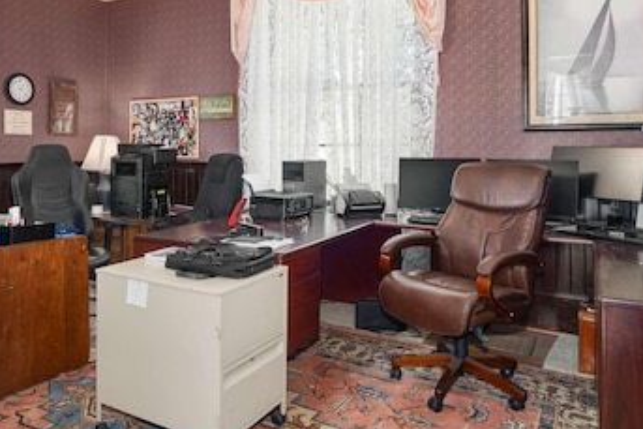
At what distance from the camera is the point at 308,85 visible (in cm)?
455

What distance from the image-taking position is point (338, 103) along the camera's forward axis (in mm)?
4449

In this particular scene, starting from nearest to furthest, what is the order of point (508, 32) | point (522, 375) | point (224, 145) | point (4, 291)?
point (4, 291)
point (522, 375)
point (508, 32)
point (224, 145)

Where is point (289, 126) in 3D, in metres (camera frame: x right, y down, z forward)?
(-0.28, -0.75, 4.64)

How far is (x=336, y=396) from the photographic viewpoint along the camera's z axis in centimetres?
281

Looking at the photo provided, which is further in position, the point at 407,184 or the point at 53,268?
the point at 407,184

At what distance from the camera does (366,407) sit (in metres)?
2.72

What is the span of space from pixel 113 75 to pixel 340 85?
101 inches

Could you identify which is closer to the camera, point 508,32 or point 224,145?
point 508,32

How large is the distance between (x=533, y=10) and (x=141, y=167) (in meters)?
3.05

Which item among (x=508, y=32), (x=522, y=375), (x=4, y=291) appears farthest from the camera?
(x=508, y=32)

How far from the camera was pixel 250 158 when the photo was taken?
4.82 meters

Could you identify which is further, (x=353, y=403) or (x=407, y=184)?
(x=407, y=184)

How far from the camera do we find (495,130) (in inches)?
159

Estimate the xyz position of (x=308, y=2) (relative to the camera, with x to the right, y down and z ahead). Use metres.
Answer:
(-0.12, -1.77, 4.48)

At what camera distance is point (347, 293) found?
4.34 metres

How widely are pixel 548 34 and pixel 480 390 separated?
7.76 feet

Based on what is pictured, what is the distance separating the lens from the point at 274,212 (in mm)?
3738

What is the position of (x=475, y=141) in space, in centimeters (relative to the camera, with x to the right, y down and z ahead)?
(108, -54, 411)

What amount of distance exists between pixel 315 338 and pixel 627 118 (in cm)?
238

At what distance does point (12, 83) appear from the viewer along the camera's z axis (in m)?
4.50

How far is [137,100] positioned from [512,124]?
350 centimetres

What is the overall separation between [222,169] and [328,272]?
1.15m
